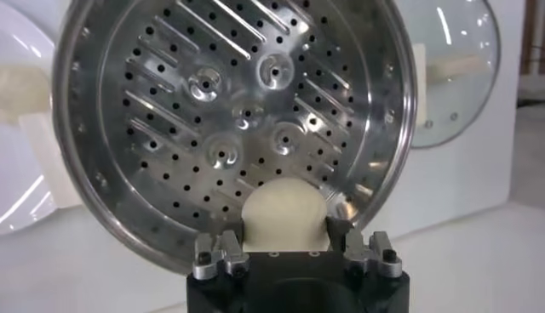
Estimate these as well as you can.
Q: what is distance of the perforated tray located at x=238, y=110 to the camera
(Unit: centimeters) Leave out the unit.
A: 29.5
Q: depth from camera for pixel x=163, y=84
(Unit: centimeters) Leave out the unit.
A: 27.5
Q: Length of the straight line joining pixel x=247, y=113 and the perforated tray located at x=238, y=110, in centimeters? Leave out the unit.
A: 1.0
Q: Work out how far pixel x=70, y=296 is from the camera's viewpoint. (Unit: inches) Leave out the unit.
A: 17.6
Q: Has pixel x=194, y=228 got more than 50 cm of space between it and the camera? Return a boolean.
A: False
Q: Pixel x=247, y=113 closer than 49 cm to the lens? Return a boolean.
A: True
